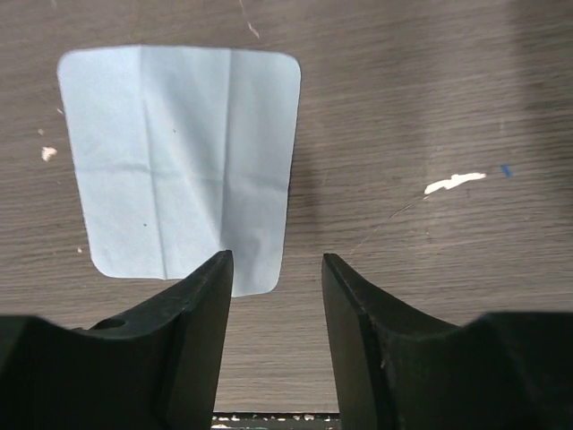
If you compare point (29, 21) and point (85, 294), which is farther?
point (85, 294)

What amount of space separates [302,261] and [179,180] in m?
0.09

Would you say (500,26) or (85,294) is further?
(85,294)

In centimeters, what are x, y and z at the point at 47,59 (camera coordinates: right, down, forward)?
(-13.2, -9.0, 19.6)

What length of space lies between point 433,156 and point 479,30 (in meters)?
0.06

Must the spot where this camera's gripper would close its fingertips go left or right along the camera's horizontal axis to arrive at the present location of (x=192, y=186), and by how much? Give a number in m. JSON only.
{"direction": "left", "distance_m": 0.049}

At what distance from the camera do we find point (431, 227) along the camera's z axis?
0.19 metres

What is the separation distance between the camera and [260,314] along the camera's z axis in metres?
0.22

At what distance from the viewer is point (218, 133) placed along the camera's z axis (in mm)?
194

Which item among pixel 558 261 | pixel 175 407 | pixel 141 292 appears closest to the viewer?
pixel 175 407

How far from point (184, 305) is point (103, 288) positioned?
0.567 ft

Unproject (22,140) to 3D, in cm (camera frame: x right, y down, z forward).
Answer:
(-15.7, -4.8, 21.1)

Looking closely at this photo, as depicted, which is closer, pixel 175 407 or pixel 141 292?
pixel 175 407

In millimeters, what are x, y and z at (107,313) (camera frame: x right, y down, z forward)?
(-118, 64, 237)

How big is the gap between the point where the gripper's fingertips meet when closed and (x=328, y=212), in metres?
0.06

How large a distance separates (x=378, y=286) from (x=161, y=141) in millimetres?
150

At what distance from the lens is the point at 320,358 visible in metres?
0.23

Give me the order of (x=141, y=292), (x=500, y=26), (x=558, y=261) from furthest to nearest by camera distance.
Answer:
(x=141, y=292) > (x=558, y=261) > (x=500, y=26)

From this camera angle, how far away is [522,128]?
0.571ft

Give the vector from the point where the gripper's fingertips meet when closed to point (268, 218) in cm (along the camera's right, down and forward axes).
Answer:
(-0.6, -1.8, 5.4)

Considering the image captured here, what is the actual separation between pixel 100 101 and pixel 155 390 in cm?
18.5

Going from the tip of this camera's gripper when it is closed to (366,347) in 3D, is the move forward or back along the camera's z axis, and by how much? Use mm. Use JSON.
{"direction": "back", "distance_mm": 74}

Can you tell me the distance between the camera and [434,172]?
185mm

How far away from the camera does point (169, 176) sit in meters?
0.20

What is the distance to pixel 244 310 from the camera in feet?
0.73

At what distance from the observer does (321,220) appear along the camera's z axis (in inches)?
7.88

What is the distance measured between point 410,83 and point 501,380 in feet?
0.55
